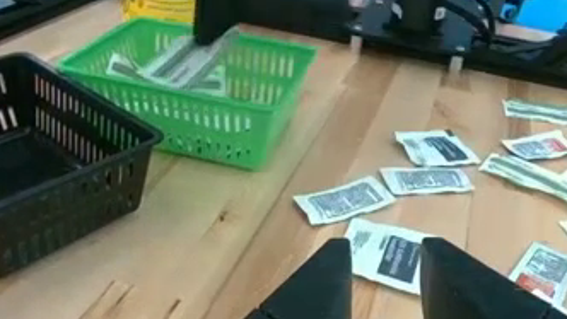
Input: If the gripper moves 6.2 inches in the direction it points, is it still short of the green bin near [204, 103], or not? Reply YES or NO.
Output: YES
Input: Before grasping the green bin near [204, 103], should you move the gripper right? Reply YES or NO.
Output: NO
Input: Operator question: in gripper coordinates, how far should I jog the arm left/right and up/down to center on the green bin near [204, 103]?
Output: 3.8 inches to the left, 1.0 inches down
